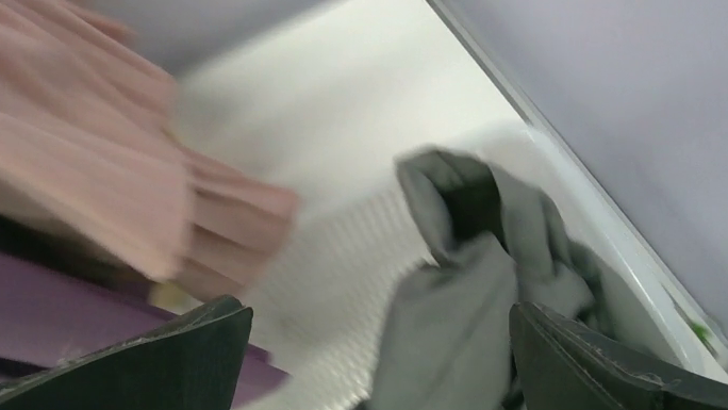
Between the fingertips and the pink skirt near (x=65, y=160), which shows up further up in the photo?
the pink skirt near (x=65, y=160)
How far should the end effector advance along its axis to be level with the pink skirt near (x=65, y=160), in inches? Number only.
2.7
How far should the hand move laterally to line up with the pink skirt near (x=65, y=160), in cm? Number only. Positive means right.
-13.0
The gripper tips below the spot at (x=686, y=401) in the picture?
no
